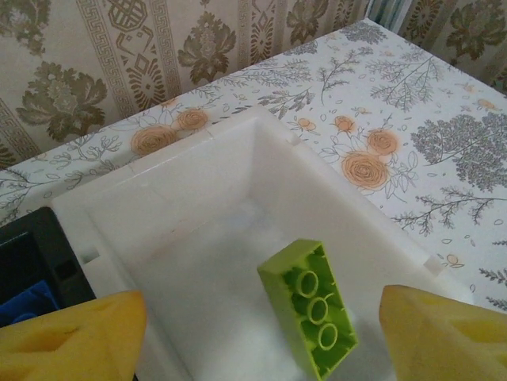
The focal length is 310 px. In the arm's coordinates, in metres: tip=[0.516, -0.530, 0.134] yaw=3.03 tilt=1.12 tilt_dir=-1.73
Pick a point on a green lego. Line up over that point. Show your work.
Green lego: pixel (296, 275)
Going straight down, the gripper lands at: (248, 362)
Offset right in the image ≈ 0.020 m
Offset up in the image ≈ 0.027 m
Image right, in the arm's axes = (cos(yaw), sin(yaw)) = (cos(3.03), sin(3.03)) = (-0.994, 0.111)
Image up, in the arm's axes = (-sin(yaw), cos(yaw)) = (-0.111, -0.994)
Move = offset right × image right + offset up × image up = 0.020 × (-0.994, 0.111) + 0.027 × (-0.111, -0.994) = (-0.023, -0.025) m
Goal = tip + move = (0.516, -0.530) + (-0.023, -0.025) = (0.493, -0.555) m
Distance to move = √((-0.023)² + (-0.025)²) = 0.034 m
Lined up already (within 0.02 m)? 0.034 ≥ 0.02, so no
